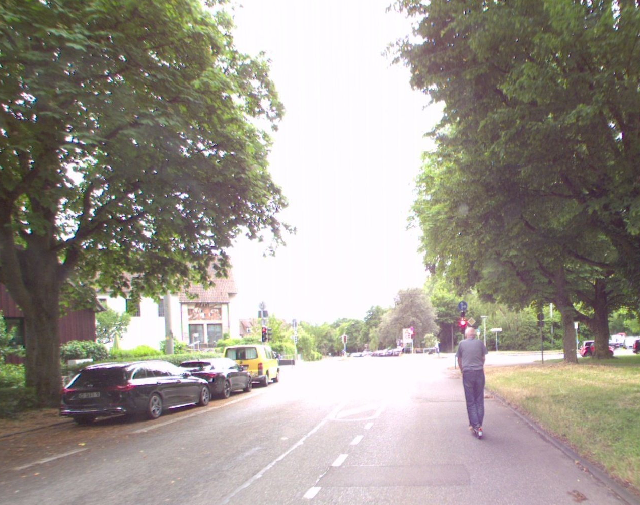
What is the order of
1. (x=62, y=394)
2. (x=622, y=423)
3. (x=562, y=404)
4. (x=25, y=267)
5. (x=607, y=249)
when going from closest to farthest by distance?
(x=622, y=423)
(x=562, y=404)
(x=607, y=249)
(x=62, y=394)
(x=25, y=267)

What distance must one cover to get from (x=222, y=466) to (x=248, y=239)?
7.35m

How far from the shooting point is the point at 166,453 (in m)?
7.94

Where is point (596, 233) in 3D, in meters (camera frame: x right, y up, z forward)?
(5.29, 0.46, 8.68)

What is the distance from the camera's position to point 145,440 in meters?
9.33

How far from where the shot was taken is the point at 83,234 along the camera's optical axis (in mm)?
14758

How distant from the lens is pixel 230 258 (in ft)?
48.4

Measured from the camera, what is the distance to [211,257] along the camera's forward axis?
1473 cm

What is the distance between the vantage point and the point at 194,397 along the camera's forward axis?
15.0 metres

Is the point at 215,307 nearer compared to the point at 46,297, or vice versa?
the point at 46,297

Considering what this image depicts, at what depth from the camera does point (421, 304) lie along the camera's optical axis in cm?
6808

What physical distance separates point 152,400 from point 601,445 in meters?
10.7

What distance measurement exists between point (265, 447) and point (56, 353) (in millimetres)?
8876

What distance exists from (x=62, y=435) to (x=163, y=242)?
19.4 feet

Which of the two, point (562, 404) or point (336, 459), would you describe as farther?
point (562, 404)

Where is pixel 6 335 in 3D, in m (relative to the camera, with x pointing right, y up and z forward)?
(-11.23, -3.30, 21.26)

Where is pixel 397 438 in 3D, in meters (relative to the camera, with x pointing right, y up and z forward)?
(1.28, -3.08, 7.83)

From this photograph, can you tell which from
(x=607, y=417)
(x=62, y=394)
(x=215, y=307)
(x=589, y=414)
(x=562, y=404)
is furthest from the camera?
(x=215, y=307)

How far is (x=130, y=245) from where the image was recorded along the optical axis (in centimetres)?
1516

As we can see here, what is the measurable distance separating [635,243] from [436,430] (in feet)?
17.6

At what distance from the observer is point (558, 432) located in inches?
267

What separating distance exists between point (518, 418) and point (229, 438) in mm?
5728

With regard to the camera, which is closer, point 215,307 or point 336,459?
point 336,459
